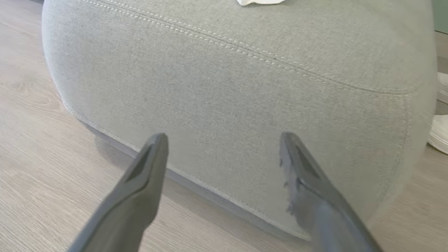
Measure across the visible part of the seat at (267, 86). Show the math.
True size ≈ 54.8 cm
Endpoints: (60, 95), (437, 79)
Size in the image = √((437 − 60)² + (95 − 79)²) = 377 px
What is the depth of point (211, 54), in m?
0.305
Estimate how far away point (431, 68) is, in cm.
31.5
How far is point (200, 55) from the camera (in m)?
0.310
